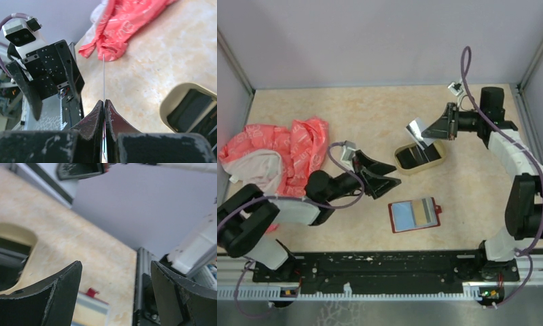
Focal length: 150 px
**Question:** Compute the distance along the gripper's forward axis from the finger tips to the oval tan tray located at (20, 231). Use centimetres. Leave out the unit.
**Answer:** 17.7

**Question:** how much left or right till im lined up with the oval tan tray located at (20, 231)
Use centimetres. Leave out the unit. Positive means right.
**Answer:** -23.6

